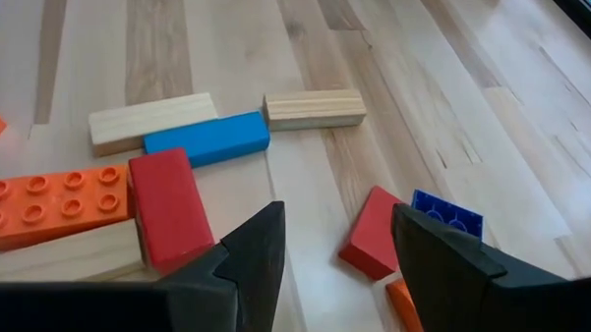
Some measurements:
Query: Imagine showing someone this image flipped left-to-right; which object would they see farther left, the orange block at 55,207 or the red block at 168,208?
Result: the red block
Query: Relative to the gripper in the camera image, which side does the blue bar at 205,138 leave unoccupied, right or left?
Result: right
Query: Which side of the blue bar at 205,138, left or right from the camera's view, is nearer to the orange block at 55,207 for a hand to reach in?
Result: left
